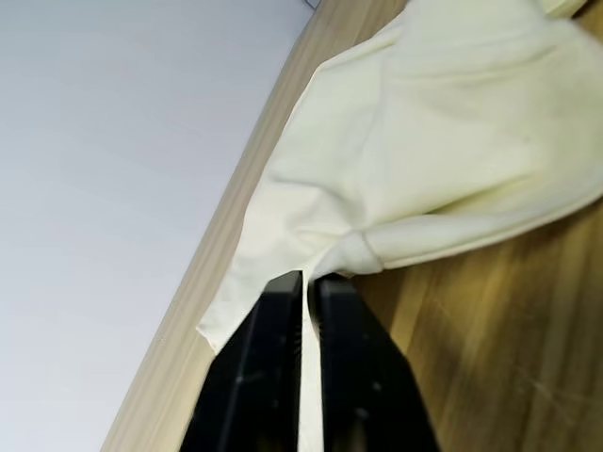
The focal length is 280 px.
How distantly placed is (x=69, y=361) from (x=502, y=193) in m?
0.707

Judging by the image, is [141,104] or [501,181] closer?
[501,181]

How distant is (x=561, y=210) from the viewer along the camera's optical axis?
8.9 centimetres

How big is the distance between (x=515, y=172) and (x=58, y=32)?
730 mm

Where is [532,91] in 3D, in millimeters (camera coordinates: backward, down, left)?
(-106, -57, -84)

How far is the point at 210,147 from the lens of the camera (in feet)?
2.057

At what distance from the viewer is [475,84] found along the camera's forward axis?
120 millimetres

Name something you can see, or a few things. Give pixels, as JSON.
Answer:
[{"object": "T-shirt", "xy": [424, 160]}]

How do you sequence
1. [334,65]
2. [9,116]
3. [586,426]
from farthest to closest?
1. [9,116]
2. [334,65]
3. [586,426]

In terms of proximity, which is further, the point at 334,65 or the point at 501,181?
the point at 334,65

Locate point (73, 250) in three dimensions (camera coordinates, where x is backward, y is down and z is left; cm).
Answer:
(-51.9, 1.1, 42.2)

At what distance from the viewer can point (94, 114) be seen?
0.525 m

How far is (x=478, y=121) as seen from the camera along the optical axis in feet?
0.373

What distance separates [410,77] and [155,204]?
570 mm

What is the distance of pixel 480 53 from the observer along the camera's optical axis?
0.398 ft

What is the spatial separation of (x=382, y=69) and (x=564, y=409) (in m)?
0.171

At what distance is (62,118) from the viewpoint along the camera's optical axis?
500mm

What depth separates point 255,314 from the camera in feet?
0.230
